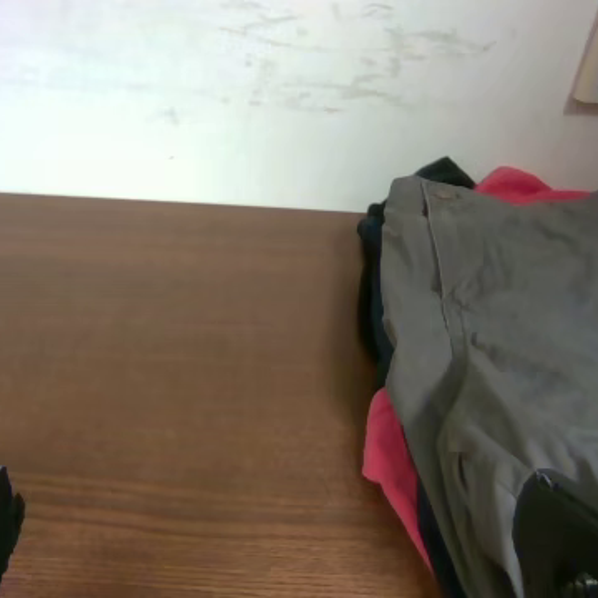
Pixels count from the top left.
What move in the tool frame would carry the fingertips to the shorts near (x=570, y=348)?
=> Right 6.6 inches, down 3.1 inches and forward 7.5 inches.
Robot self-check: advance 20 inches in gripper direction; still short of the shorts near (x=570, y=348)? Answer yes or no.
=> No.
